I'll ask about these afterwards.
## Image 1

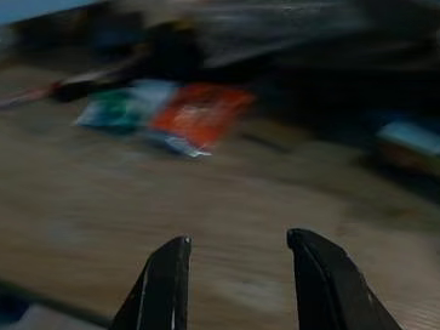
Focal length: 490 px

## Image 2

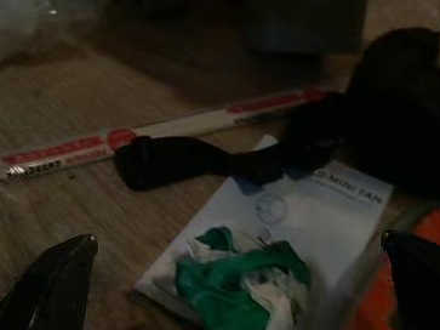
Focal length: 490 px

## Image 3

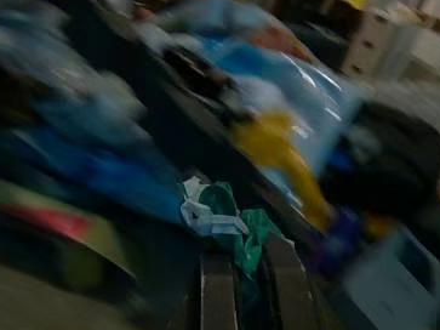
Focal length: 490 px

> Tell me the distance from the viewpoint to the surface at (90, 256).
~0.230 m
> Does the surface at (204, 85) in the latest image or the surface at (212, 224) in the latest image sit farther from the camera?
the surface at (204, 85) in the latest image
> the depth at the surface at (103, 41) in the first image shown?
~0.462 m
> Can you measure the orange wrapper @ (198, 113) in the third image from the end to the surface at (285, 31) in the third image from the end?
~0.091 m
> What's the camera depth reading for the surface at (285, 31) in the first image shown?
~0.378 m
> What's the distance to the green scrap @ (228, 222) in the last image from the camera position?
~0.103 m
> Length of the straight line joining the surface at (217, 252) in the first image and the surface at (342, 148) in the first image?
~0.136 m
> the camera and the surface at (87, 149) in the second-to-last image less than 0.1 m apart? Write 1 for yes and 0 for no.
0
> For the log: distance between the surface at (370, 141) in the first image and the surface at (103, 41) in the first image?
~0.260 m
